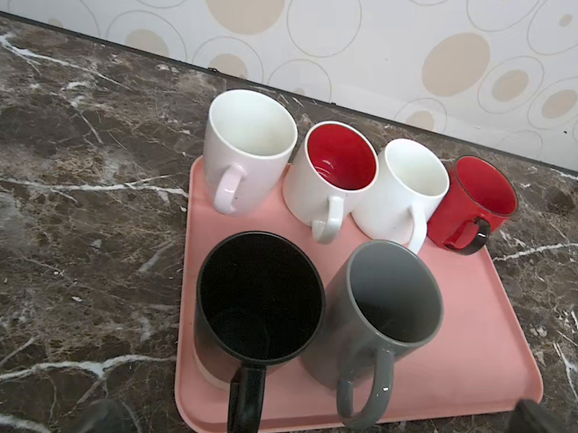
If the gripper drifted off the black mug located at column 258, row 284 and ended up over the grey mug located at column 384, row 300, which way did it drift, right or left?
Right

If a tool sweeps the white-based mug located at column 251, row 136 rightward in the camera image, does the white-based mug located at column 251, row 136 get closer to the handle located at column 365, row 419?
Yes

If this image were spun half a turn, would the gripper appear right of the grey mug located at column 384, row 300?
Yes

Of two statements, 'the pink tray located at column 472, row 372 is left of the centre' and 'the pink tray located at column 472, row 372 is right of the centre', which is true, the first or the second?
The second

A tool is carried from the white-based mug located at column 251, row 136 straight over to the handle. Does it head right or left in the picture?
Right

